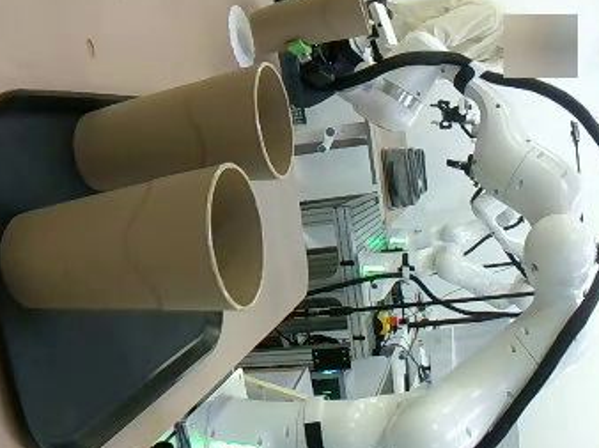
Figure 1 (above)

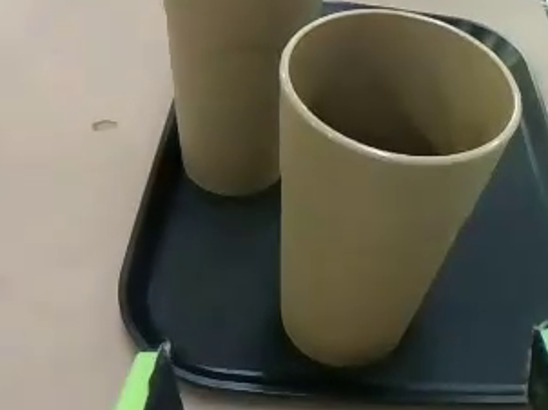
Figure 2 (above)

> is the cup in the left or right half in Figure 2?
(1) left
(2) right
2
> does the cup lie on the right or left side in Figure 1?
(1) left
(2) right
1
